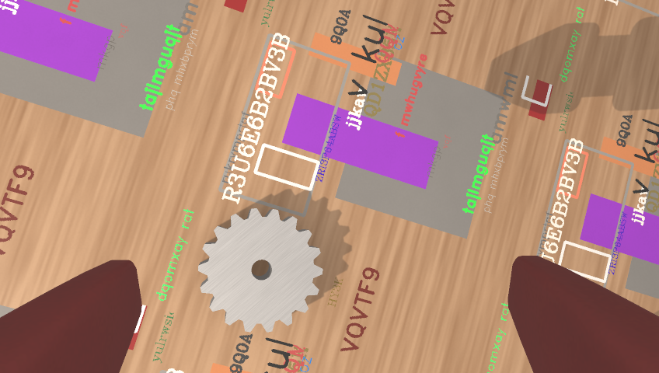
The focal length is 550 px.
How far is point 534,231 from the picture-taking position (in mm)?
287

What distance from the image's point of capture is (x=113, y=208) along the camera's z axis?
0.819 ft

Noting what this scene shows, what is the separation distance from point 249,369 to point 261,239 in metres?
0.064

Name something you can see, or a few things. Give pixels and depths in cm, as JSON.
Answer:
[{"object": "gear", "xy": [266, 288], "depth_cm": 24.2}]

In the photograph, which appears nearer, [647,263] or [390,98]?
[390,98]

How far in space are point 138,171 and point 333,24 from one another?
0.119 m

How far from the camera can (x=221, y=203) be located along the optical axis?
259 millimetres

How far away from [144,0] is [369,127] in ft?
0.403

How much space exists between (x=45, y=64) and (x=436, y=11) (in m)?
0.191

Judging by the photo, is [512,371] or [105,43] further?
[512,371]

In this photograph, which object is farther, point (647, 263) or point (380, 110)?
point (647, 263)

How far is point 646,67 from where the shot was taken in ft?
1.004

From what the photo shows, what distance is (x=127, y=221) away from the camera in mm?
250

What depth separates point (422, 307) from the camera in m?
0.274

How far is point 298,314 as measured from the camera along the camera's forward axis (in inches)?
10.32

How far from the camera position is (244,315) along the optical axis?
9.41 inches

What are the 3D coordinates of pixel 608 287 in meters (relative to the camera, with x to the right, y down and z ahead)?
(0.149, 0.054, 0.293)

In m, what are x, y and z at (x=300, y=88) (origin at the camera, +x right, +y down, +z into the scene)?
(-0.014, -0.048, 0.269)
